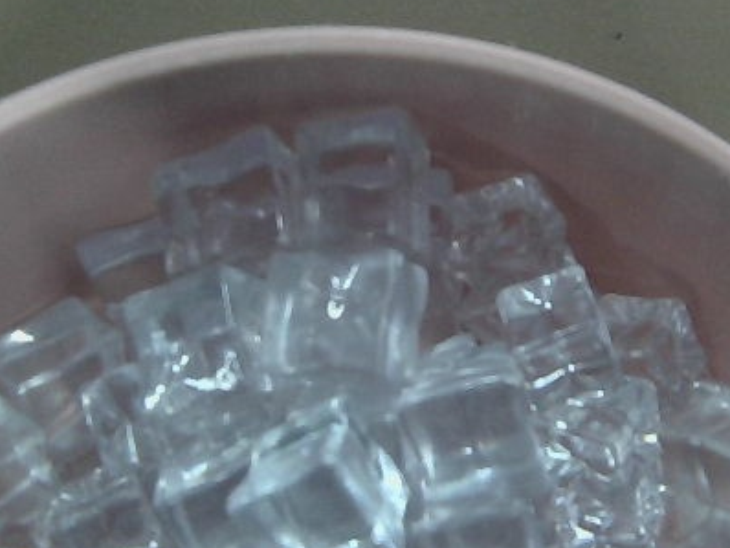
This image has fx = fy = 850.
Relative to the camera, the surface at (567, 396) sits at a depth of 16.0cm.
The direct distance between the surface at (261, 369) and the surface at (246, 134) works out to 4.2cm.
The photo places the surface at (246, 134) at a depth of 14.6cm.
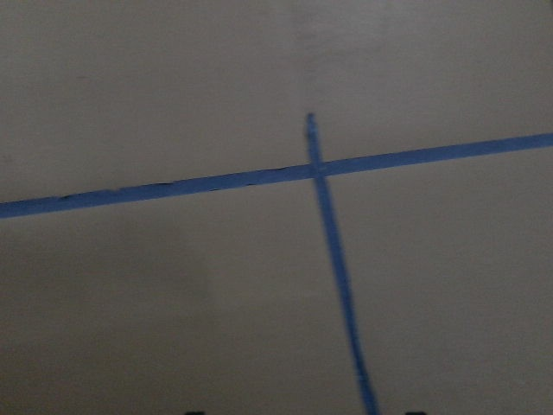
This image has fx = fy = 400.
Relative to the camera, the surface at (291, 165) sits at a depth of 26.9cm.
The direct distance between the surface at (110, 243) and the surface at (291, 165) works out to 12.6cm.
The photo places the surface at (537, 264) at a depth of 28.1cm.
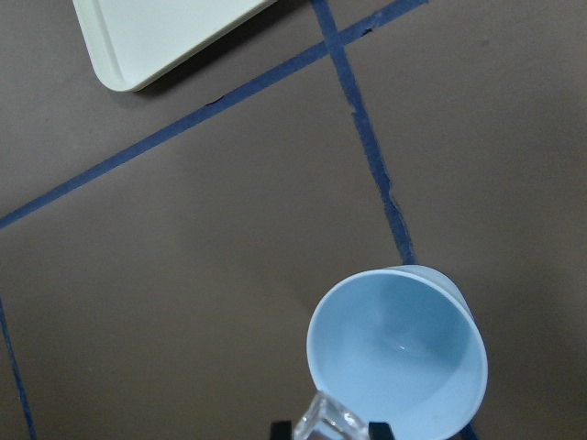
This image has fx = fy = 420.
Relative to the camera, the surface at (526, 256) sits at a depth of 23.2cm.
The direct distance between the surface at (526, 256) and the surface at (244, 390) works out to 20.9cm.
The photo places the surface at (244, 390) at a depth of 30.9cm.
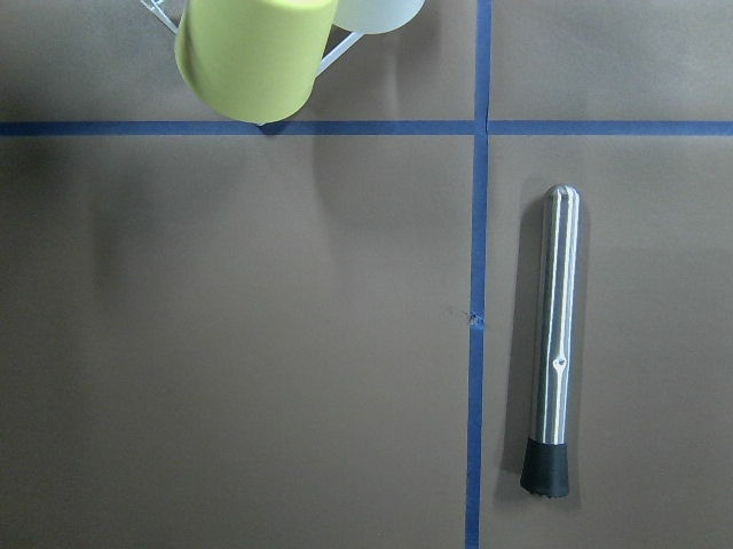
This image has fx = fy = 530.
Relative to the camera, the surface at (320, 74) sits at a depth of 36.9cm.
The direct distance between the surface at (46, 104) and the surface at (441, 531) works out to 41.7cm.
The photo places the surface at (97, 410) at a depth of 39.0cm.
